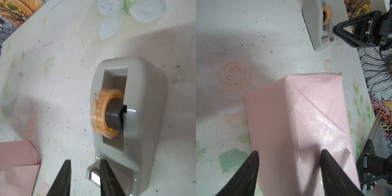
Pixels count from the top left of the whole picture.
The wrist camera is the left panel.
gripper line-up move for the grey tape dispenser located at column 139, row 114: right: 41 millimeters and up: 38 millimeters
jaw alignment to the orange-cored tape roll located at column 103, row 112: right: 16 millimeters and up: 35 millimeters
